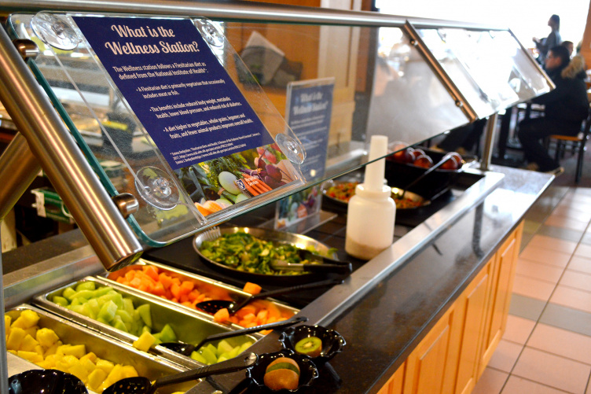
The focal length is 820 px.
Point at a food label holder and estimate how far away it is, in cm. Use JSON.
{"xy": [163, 115], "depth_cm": 100.4}
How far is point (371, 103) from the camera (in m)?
1.504
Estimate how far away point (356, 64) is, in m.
1.528
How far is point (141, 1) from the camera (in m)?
1.034
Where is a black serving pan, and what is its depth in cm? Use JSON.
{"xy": [274, 238], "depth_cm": 161.8}
